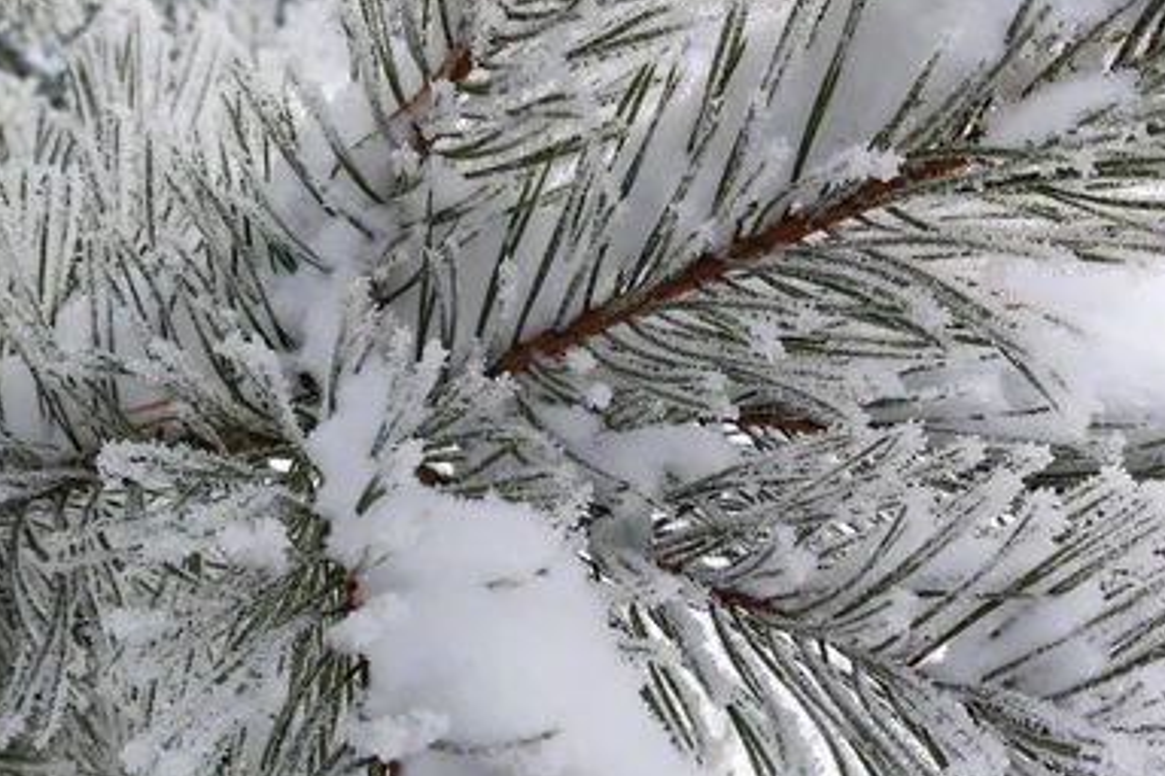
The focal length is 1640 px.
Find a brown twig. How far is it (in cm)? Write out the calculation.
Pixel: (722, 266)
Edges: (491, 369), (959, 156)
Size in the image = √((959 - 491)² + (369 - 156)²) = 514 px
True size ≈ 11.8 cm
Distance = focal length · true size / size in the image = 1640 · 11.8 / 514 = 37.6 cm
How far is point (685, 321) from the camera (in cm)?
38.9
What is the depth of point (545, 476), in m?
0.377
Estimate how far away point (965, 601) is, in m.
0.373
